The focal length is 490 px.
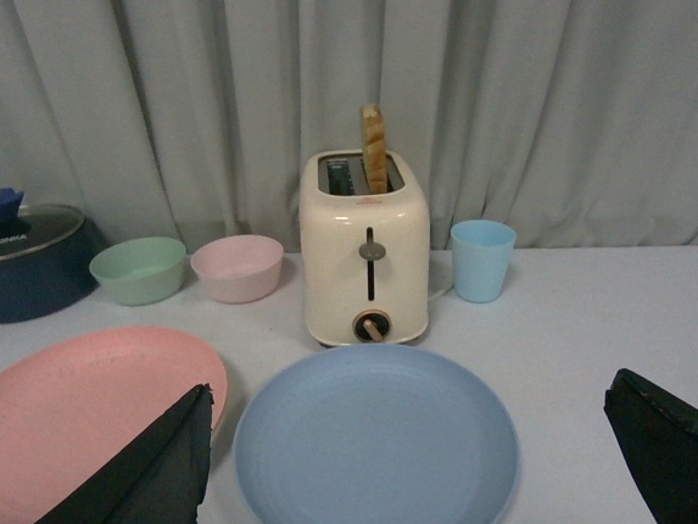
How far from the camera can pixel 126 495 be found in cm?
6.7

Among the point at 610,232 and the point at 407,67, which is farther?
the point at 610,232

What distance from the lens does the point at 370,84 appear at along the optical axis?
1.894ft

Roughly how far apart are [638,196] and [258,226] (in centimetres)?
51.7

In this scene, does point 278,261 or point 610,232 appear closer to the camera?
point 278,261

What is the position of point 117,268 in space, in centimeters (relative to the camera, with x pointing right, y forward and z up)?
(-30.5, 63.8, -0.9)

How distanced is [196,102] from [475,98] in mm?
333

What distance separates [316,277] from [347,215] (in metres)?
0.07

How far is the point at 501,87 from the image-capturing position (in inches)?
22.62

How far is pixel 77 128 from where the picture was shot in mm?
587

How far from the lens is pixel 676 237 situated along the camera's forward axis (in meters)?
0.69

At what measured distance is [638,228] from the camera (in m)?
0.68

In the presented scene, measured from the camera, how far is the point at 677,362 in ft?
1.59

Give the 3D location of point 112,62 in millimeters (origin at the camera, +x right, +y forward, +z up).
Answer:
(-265, 548, 223)

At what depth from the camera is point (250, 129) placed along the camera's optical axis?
23.42 inches

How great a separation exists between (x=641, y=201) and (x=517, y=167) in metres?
0.19

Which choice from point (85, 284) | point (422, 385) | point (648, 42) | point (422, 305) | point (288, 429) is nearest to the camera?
point (288, 429)

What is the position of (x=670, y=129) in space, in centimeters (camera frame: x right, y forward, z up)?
(40.0, 60.2, 16.4)

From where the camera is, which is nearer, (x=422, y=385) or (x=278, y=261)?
(x=422, y=385)

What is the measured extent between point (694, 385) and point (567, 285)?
0.19m

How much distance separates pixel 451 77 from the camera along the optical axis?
0.59 m

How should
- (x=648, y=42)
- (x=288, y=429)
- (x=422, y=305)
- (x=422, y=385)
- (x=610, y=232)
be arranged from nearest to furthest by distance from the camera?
(x=288, y=429) → (x=422, y=385) → (x=422, y=305) → (x=648, y=42) → (x=610, y=232)

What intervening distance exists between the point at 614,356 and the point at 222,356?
0.41 m
